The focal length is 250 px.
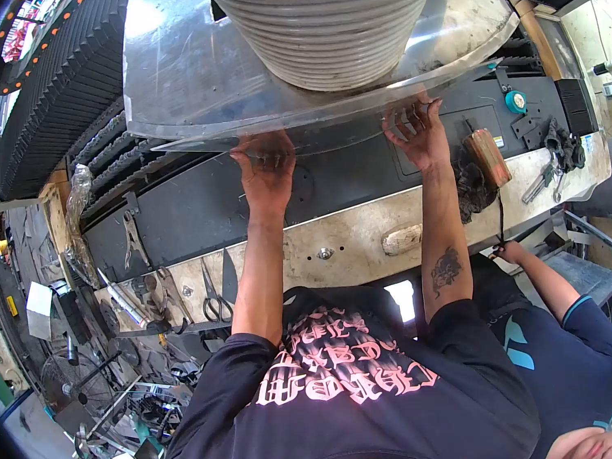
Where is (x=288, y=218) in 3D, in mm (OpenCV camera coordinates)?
(-47, -30, 672)

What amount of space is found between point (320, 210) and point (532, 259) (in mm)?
675

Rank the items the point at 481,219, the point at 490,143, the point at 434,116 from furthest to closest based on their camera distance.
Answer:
the point at 481,219 > the point at 490,143 > the point at 434,116

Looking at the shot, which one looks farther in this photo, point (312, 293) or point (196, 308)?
point (196, 308)

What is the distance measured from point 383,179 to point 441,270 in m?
0.337

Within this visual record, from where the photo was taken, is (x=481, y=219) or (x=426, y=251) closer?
(x=426, y=251)

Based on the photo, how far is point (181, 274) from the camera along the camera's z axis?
2.449ft

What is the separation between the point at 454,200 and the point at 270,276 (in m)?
0.327

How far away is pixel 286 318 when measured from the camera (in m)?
0.587

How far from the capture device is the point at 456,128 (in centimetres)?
58.3

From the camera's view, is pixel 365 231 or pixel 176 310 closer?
pixel 365 231

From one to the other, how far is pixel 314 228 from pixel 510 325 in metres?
0.536

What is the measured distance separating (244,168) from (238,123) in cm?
17.7

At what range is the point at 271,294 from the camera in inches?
15.54

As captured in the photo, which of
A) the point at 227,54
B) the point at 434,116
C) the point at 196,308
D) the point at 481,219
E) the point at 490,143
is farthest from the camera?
the point at 196,308

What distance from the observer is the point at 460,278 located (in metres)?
0.348

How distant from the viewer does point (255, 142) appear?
1.673 ft

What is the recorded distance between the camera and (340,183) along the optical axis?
646 millimetres

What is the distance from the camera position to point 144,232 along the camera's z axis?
742 mm

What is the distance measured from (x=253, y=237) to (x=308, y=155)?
0.323 m

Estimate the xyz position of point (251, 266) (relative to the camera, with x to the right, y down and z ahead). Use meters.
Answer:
(-0.088, 0.060, 0.399)

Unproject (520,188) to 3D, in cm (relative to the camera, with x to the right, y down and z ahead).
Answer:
(66.1, -12.2, 56.1)

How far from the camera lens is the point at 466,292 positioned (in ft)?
1.137
